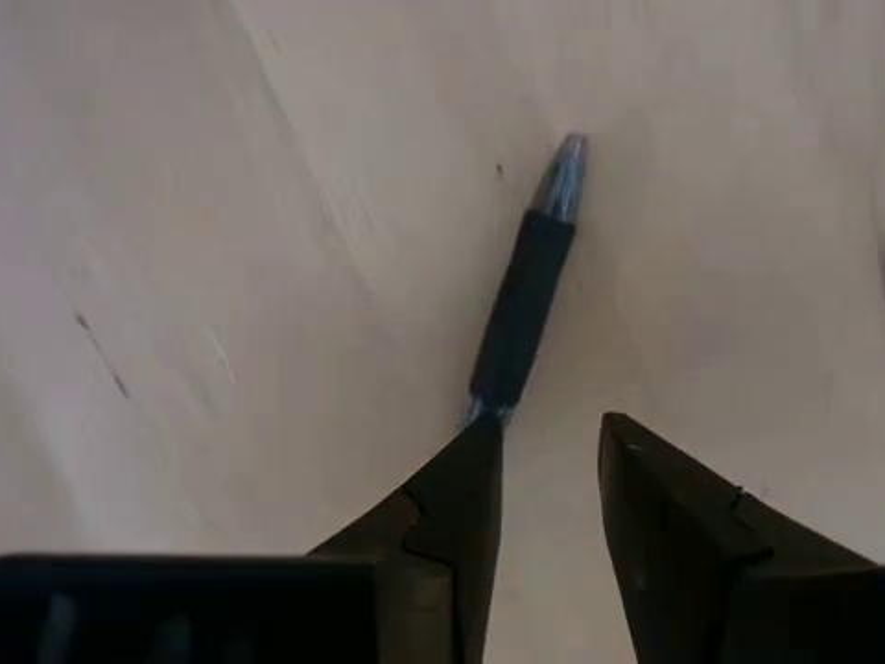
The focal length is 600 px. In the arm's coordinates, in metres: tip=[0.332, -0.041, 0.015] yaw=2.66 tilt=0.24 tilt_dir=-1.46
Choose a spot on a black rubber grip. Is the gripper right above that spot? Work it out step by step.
Black rubber grip: pixel (517, 323)
Where the gripper would land: (559, 407)
Gap right in the image ~ -0.008 m
Gap up in the image ~ 0.020 m
Image right, in the arm's axes = (cos(yaw), sin(yaw)) = (cos(2.66), sin(2.66)) = (-0.886, 0.463)
Image up, in the arm's axes = (-sin(yaw), cos(yaw)) = (-0.463, -0.886)
Move = gap right * image right + gap up * image up = -0.008 * (-0.886, 0.463) + 0.020 * (-0.463, -0.886) = (-0.002, -0.021) m
Goal = tip + move = (0.332, -0.041) + (-0.002, -0.021) = (0.330, -0.062) m
Length of the move = sqrt((-0.002)**2 + (-0.021)**2) = 0.021 m
Lined up (within 0.02 m)? 0.021 >= 0.02, so no
